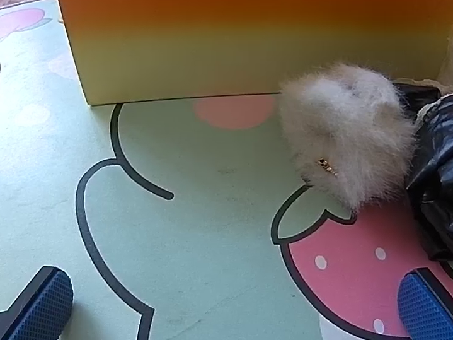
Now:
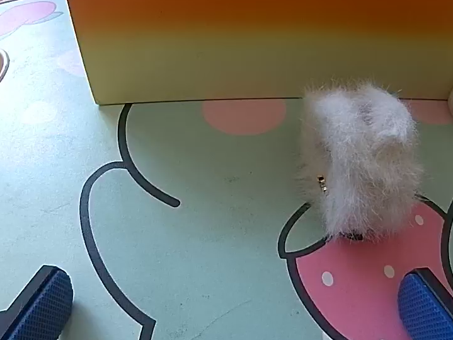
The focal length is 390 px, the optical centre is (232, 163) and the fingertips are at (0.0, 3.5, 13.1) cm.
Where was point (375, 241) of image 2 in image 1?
[365, 225]
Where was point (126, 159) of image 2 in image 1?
[120, 156]
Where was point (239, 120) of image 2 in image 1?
[230, 114]
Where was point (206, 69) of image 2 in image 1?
[195, 67]
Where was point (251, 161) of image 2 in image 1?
[244, 153]
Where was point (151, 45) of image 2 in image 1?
[139, 46]
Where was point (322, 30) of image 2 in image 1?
[304, 27]
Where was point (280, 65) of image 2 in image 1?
[268, 60]
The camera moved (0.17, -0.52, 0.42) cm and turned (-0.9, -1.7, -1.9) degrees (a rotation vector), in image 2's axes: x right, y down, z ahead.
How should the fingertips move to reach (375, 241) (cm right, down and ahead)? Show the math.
In image 1: (365, 225)
Lens distortion: significant, but it mostly cancels in the depth
Corrected for the turn = (365, 225) rotated by (0.9, 1.7, 1.9) degrees = (376, 224)
Disparity in y = 224 - 241 = -17 px
Pixels from centre = 224 - 163 = 61 px
Depth = (focal length × move down - pixels from centre × move ahead) / disparity = (390 × (-0.52) - 61 × 0.42) / (-17) = (-202.8 - 25.62) / (-17) = -228.42 / (-17) = 13.4 cm
Right of the camera ≈ 5.3 cm
Down from the camera ≈ 2.9 cm
From the fingertips = (right, down, depth) - fingertips = (5.3, 2.9, 13.4) - (0.0, 3.5, 13.1) = (5.3, -0.6, 0.3) cm
Between the fingers? no
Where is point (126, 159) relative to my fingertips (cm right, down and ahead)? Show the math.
In image 1: (120, 156)
Lens distortion: small
Corrected for the turn = (120, 156) rotated by (0.9, 1.7, 1.9) degrees = (133, 146)
Disparity in y = 146 - 159 = -13 px
Pixels from centre = 146 - 163 = -17 px
Depth = (focal length × move down - pixels from centre × move ahead) / disparity = (390 × (-0.52) - (-17) × 0.42) / (-13) = (-202.8 - (-7.14)) / (-13) = -195.66 / (-13) = 15.1 cm
Right of the camera = (x - centre x) × depth / focal length = (126 - 232) × 15.1 / 390 = -4.1 cm
Down from the camera = (y - centre y) × depth / focal length = (159 - 163) × 15.1 / 390 = -0.2 cm
From the fingertips = (right, down, depth) - fingertips = (-4.1, -0.2, 15.1) - (0.0, 3.5, 13.1) = (-4.1, -3.7, 2.0) cm
Between the fingers? no
